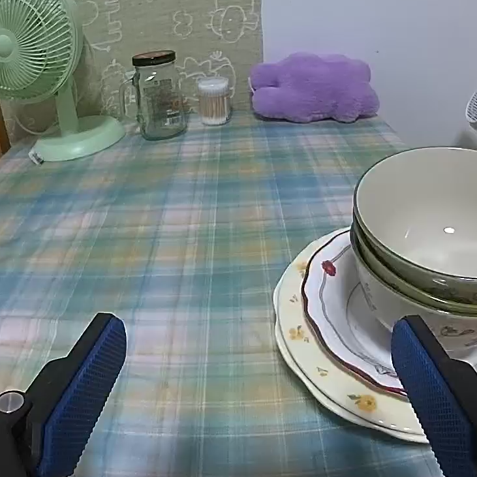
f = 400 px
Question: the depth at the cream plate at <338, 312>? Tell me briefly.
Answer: Approximately 26.2 cm.

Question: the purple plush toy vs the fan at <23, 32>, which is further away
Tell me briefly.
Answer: The purple plush toy is further.

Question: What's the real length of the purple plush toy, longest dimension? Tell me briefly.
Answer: My estimate is 21.0 cm.

